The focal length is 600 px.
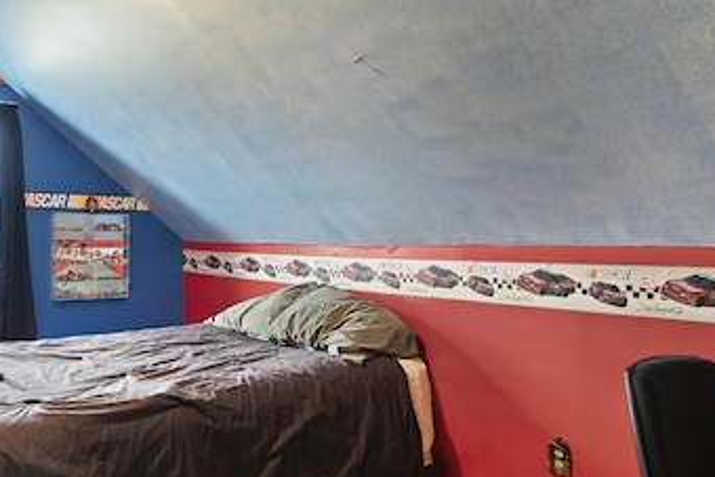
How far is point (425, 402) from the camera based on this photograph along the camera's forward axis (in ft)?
9.46

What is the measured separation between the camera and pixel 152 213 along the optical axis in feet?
15.4

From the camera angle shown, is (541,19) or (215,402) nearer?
(541,19)

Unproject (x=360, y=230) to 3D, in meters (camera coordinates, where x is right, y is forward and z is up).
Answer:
(0.00, 3.23, 0.04)

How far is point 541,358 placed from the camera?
261cm

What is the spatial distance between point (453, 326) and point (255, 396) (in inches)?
41.8

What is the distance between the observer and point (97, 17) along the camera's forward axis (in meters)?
2.69

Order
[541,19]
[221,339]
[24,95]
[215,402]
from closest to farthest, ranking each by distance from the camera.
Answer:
1. [541,19]
2. [215,402]
3. [221,339]
4. [24,95]

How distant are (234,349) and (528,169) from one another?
1620mm

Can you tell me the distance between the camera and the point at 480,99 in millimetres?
2063

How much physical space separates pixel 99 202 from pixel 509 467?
11.1 feet

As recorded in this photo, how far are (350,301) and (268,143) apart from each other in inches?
36.1

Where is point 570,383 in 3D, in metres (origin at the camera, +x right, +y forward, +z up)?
(0.82, 2.52, -0.57)

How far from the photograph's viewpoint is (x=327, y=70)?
2.29 m

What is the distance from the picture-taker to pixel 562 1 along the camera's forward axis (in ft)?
5.45

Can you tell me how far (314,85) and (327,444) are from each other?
145 centimetres

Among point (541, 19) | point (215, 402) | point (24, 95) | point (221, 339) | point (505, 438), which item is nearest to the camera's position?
point (541, 19)

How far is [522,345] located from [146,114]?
227 centimetres

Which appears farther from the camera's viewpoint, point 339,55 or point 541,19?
point 339,55

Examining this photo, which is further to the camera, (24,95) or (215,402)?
(24,95)

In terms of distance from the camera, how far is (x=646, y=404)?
1.36 meters

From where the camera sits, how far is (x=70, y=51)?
3.09 meters

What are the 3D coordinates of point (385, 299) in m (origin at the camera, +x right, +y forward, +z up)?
(0.13, 3.25, -0.32)
